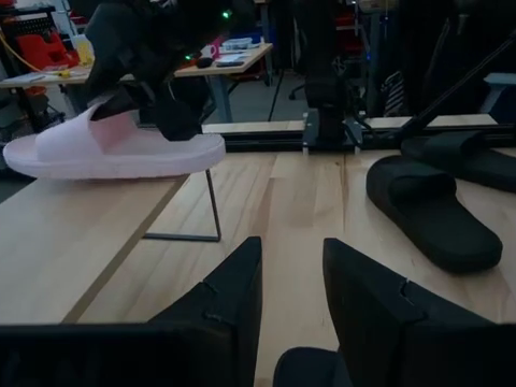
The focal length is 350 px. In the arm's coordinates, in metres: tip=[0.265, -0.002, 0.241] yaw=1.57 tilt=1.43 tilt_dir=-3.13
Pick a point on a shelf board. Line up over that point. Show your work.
Shelf board: pixel (44, 247)
Going straight down, the gripper lands: below the picture
Error right in the picture ≈ -0.206 m
Error up in the picture ≈ 0.154 m
Picture right, in the arm's axes = (cos(yaw), sin(yaw)) = (cos(1.57), sin(1.57)) = (0.001, 1.000)
Picture up, in the arm's axes = (-sin(yaw), cos(yaw)) = (-1.000, 0.001)
Move = error right × picture right + error up × picture up = -0.206 × (0.001, 1.000) + 0.154 × (-1.000, 0.001) = (-0.154, -0.206) m
New position = tip + move = (0.265, -0.002) + (-0.154, -0.206) = (0.111, -0.208) m
Length of the move = √((-0.154)² + (-0.206)²) = 0.257 m
Lined up to begin with (within 0.02 m)? 0.257 ≥ 0.02, so no
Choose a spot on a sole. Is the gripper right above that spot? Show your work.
Sole: pixel (109, 167)
Going straight down, the gripper lands: below the picture
Error right in the picture ≈ -0.176 m
Error up in the picture ≈ 0.246 m
Picture right, in the arm's axes = (cos(yaw), sin(yaw)) = (cos(1.57), sin(1.57)) = (0.001, 1.000)
Picture up, in the arm's axes = (-sin(yaw), cos(yaw)) = (-1.000, 0.001)
Move = error right × picture right + error up × picture up = -0.176 × (0.001, 1.000) + 0.246 × (-1.000, 0.001) = (-0.246, -0.176) m
New position = tip + move = (0.265, -0.002) + (-0.246, -0.176) = (0.019, -0.178) m
Length of the move = √((-0.246)² + (-0.176)²) = 0.302 m
Lined up (within 0.02 m)? 0.302 ≥ 0.02, so no
